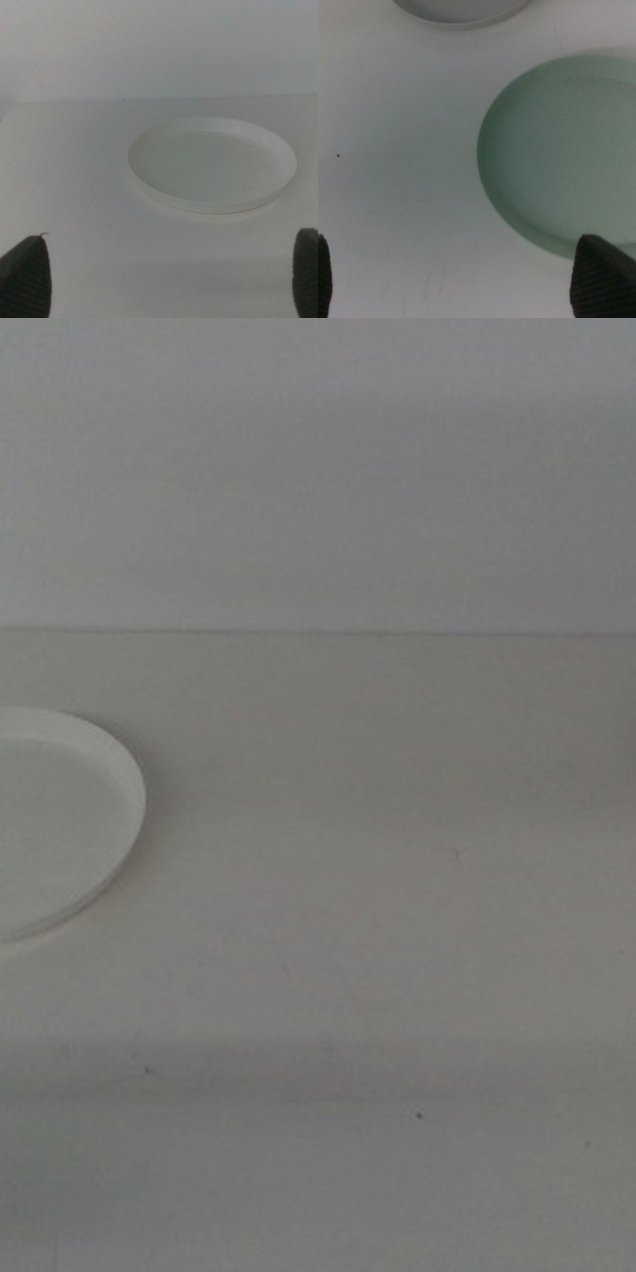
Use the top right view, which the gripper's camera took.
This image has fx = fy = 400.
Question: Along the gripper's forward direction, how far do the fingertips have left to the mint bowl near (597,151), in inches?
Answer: Something like 8.8 inches.

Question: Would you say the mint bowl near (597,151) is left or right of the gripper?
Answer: That's right.

